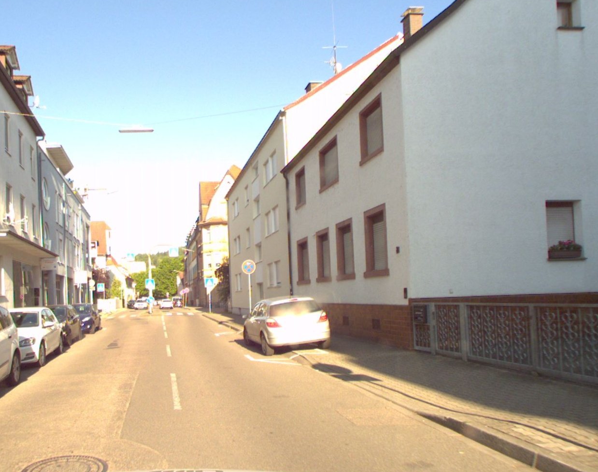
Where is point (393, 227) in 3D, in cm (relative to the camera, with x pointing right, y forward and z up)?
(220, 1275, 15)

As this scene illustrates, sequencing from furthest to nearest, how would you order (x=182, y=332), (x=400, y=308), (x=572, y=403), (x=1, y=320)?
(x=182, y=332), (x=400, y=308), (x=1, y=320), (x=572, y=403)

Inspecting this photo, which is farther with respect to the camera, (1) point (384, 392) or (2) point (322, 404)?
(1) point (384, 392)

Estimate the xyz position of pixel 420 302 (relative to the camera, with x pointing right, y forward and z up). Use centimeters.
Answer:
(266, 1178, -157)

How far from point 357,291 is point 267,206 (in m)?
12.1

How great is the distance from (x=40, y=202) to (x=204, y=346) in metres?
17.0

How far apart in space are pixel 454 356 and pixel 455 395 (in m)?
3.29

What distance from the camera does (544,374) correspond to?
8349 mm

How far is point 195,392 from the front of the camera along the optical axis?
7.15 meters

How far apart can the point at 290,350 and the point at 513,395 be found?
19.2ft

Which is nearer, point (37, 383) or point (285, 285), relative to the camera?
point (37, 383)

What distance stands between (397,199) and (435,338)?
11.5 ft

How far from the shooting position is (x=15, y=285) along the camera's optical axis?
19.3 metres

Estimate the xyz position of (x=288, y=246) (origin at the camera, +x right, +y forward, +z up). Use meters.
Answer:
(-0.65, 22.46, -0.49)

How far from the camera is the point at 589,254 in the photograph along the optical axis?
1381cm

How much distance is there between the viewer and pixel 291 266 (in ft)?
69.9

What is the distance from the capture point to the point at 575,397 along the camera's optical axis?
273 inches

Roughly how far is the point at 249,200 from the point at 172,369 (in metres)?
22.1

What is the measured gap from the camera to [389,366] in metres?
10.1

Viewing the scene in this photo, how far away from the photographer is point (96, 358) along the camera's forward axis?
11277 millimetres

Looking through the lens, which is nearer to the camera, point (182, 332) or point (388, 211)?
point (388, 211)

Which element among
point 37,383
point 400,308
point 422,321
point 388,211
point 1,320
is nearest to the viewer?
point 1,320

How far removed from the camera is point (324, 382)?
849cm
